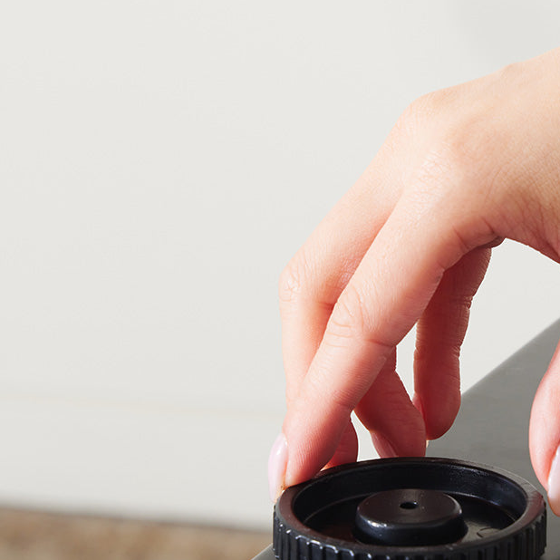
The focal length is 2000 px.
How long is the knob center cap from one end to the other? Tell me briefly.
The length of the knob center cap is about 25 mm.
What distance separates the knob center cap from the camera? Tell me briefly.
The estimated depth of the knob center cap from the camera is 449 mm.
